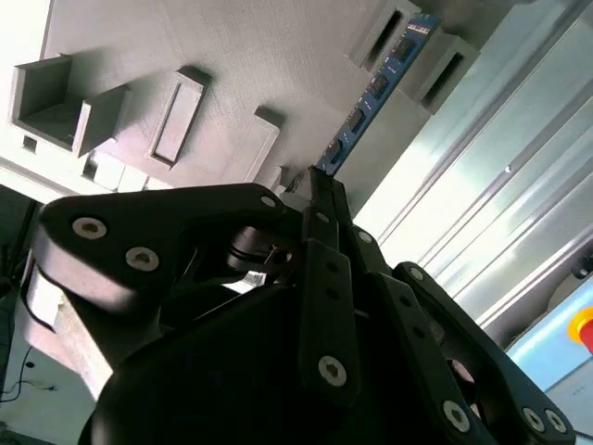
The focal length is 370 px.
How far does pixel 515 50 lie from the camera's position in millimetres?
197

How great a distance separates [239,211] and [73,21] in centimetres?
17.1

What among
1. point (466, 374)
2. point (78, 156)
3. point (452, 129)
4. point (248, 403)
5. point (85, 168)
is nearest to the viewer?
point (248, 403)

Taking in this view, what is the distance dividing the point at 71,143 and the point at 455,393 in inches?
8.22

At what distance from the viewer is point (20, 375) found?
1561mm

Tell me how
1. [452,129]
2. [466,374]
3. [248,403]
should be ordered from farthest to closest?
1. [452,129]
2. [466,374]
3. [248,403]

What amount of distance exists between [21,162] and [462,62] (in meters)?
0.278

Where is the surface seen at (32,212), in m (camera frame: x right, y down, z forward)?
(-0.720, -0.018, 0.995)

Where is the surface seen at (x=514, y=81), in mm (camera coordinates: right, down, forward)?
(124, -78, 205)

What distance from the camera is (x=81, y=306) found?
7.1cm

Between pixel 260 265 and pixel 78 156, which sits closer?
pixel 260 265

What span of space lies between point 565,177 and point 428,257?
0.100m

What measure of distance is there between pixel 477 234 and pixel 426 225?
37mm

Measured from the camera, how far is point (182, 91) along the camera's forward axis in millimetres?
201

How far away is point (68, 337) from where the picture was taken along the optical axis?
74 millimetres

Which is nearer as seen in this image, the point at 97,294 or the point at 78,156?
the point at 97,294

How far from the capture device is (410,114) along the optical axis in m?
0.212

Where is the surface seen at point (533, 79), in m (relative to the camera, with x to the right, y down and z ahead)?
(0.134, -0.079, 0.204)

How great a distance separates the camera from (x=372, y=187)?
0.237m

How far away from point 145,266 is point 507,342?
1.076ft

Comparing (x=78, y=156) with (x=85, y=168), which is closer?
(x=78, y=156)

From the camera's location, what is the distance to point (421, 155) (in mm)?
229

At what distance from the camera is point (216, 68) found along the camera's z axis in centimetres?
20.3
